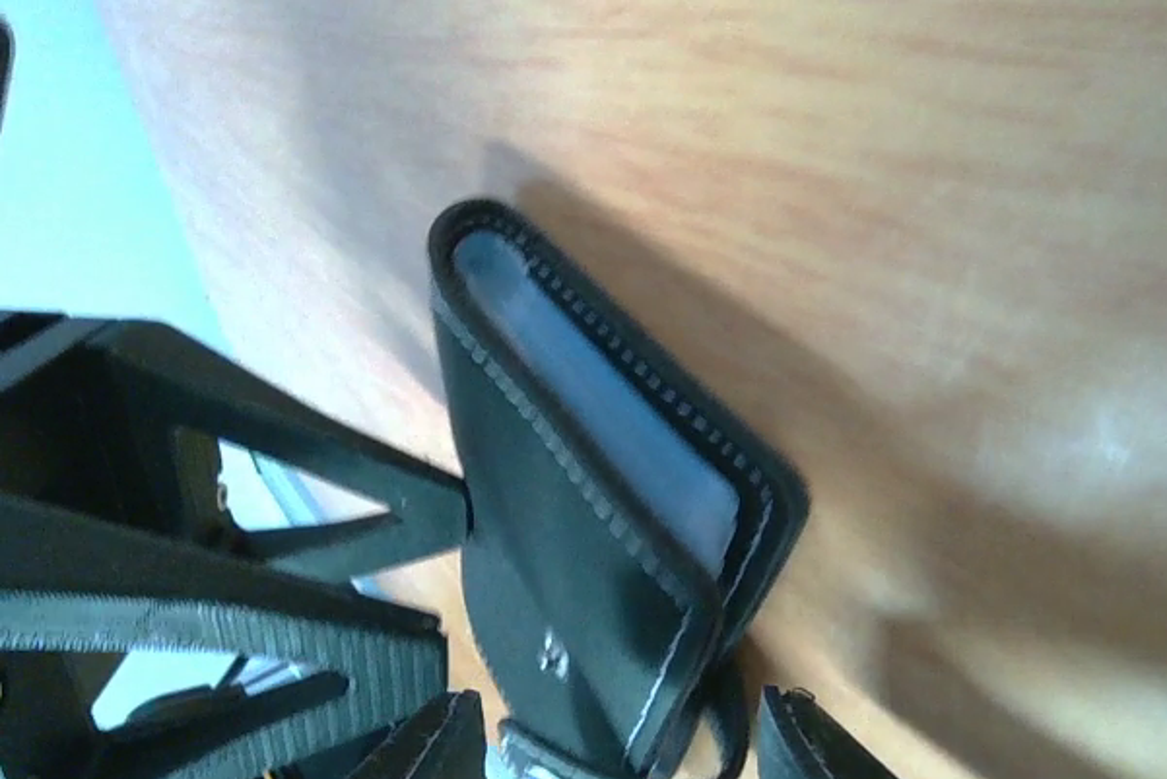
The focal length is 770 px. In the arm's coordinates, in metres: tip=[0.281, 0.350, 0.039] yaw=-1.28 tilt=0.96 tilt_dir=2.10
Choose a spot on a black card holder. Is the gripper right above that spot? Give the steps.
Black card holder: pixel (635, 523)
Going straight down, the gripper lands at: (650, 712)
Offset right in the picture ~ -0.007 m
Offset up in the picture ~ 0.027 m
Picture right, in the arm's axes = (cos(yaw), sin(yaw)) = (cos(-1.28), sin(-1.28)) = (0.287, -0.958)
Picture up, in the arm's axes = (-sin(yaw), cos(yaw)) = (0.958, 0.287)
Move = offset right * picture right + offset up * picture up = -0.007 * (0.287, -0.958) + 0.027 * (0.958, 0.287) = (0.024, 0.014) m
Target = tip + move = (0.281, 0.350) + (0.024, 0.014) = (0.305, 0.364) m
Length of the move = sqrt(0.024**2 + 0.014**2) = 0.028 m
Lined up (within 0.02 m)? 0.028 >= 0.02, so no
